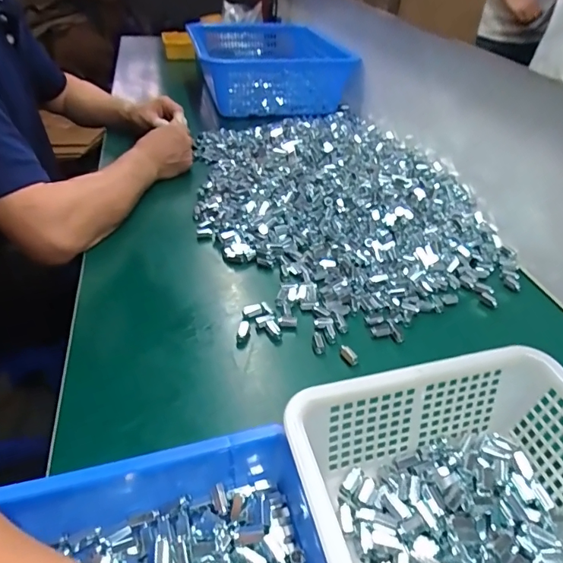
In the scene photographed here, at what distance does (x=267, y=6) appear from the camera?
4.812 ft

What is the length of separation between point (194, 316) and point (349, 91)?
788 millimetres

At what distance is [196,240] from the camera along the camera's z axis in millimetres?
635

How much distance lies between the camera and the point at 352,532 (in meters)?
0.326

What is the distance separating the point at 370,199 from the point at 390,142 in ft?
0.723

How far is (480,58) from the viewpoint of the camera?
65.6 centimetres

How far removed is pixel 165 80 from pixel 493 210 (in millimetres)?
1263

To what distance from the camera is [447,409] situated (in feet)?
1.222

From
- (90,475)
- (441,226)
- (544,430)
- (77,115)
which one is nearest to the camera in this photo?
(90,475)

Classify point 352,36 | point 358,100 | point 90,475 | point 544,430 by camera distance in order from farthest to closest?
point 352,36 > point 358,100 > point 544,430 > point 90,475

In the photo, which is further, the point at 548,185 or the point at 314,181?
the point at 314,181

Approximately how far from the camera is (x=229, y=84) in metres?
1.011

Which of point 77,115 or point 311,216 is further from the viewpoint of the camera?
point 77,115

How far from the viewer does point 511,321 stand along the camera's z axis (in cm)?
53.8

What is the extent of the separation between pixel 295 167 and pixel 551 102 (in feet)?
1.168

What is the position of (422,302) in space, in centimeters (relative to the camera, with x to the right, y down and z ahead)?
(17.2, 2.5, 54.0)

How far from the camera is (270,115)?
3.465ft

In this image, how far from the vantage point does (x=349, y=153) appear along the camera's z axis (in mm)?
772

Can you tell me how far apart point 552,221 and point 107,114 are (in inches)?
32.71

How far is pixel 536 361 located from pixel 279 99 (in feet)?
2.878

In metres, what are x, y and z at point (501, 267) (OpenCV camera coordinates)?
(0.297, -0.019, 0.601)

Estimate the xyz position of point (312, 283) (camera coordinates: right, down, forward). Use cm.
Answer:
(3.9, 0.2, 56.1)

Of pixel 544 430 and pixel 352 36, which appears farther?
pixel 352 36
